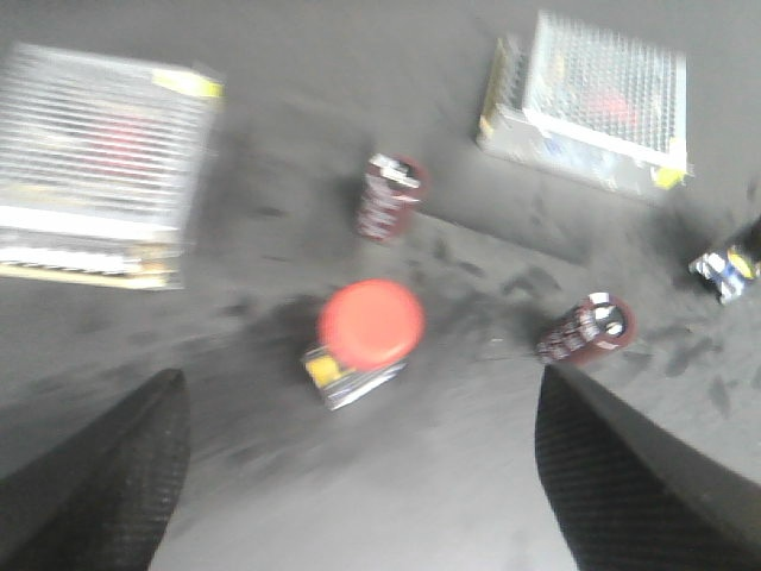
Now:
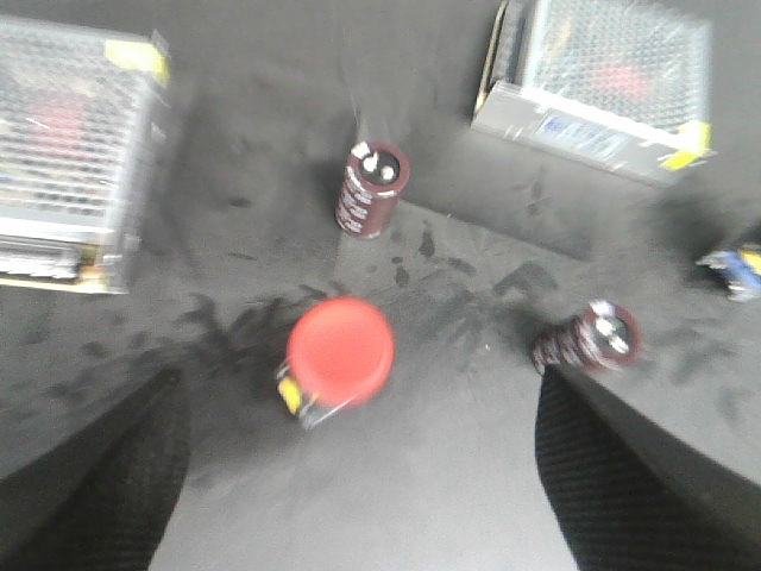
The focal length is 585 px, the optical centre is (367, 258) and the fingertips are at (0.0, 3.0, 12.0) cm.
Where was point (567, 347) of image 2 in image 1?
[569, 334]
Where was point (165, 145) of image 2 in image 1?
[208, 161]
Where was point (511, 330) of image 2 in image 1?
[518, 325]
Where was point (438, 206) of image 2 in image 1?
[449, 216]
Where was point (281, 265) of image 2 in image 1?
[309, 267]
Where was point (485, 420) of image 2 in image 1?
[496, 404]
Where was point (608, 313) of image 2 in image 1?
[605, 301]
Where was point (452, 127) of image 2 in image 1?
[461, 150]
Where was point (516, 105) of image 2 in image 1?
[521, 129]
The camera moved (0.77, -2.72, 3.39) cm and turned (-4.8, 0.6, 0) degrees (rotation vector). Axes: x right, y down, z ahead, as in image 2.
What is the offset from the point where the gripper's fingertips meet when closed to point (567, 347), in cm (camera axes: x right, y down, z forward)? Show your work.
In image 1: (569, 334)
Lens distortion: small
Corrected for the turn = (569, 334) rotated by (4.8, -0.6, 0) degrees = (561, 284)
Shift in y = 284 - 347 = -63 px
Pixels from centre = 284 - 258 = 26 px
Depth = (focal length · move down - pixels from centre · move ahead) / shift = (585 · (-2.72) - 26 · 3.39) / (-63) = (-1591.2 - 88.14) / (-63) = -1679.34 / (-63) = 26.7 cm
Right of the camera = (x - centre x) · depth / focal length = (567 - 367) · 26.7 / 585 = 9.1 cm
Down from the camera = (y - centre y) · depth / focal length = (347 - 258) · 26.7 / 585 = 4.1 cm
Offset = (right, down, depth) - fingertips = (9.1, 4.1, 26.7) - (0.0, 3.0, 12.0) = (9.1, 1.1, 14.7) cm
Between the fingers? no
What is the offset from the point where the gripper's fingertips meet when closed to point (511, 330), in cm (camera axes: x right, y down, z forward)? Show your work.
In image 1: (518, 325)
Lens distortion: small
Corrected for the turn = (518, 325) rotated by (4.8, -0.6, 0) degrees = (511, 276)
Shift in y = 276 - 330 = -54 px
Pixels from centre = 276 - 258 = 18 px
Depth = (focal length · move down - pixels from centre · move ahead) / shift = (585 · (-2.72) - 18 · 3.39) / (-54) = (-1591.2 - 61.02) / (-54) = -1652.22 / (-54) = 30.6 cm
Right of the camera = (x - centre x) · depth / focal length = (511 - 367) · 30.6 / 585 = 7.5 cm
Down from the camera = (y - centre y) · depth / focal length = (330 - 258) · 30.6 / 585 = 3.8 cm
Offset = (right, down, depth) - fingertips = (7.5, 3.8, 30.6) - (0.0, 3.0, 12.0) = (7.5, 0.8, 18.6) cm
Between the fingers? no
